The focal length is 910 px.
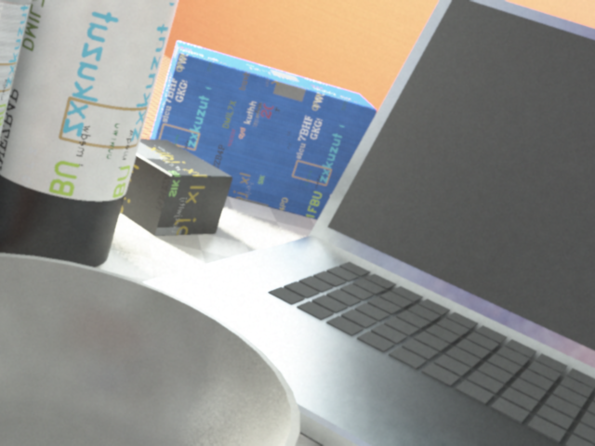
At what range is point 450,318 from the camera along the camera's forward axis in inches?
21.90

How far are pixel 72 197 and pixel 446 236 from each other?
260 mm

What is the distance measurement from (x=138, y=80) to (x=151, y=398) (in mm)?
178

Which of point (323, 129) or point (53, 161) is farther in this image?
point (323, 129)

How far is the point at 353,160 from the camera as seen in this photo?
25.33 inches

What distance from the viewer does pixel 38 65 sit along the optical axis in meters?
0.440

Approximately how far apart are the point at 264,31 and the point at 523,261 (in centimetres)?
79.4

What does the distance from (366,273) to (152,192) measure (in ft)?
0.479

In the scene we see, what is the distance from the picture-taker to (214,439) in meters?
0.327

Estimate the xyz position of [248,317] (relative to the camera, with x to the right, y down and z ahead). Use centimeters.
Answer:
(-2.5, 4.8, 46.2)

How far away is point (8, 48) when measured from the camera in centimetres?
42.0

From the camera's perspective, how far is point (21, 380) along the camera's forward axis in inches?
13.44

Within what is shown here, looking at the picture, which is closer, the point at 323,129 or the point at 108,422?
the point at 108,422

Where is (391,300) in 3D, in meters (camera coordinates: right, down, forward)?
(0.057, 0.047, 0.553)

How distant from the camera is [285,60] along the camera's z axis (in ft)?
4.106

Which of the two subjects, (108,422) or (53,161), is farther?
(53,161)

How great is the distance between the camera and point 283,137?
2.273ft
